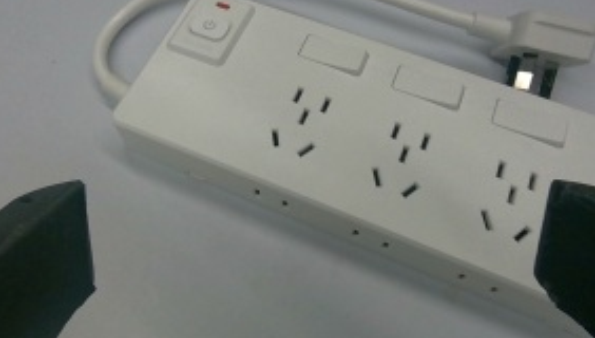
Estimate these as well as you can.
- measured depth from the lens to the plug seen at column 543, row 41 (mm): 207
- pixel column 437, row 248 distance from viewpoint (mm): 173
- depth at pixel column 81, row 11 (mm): 246
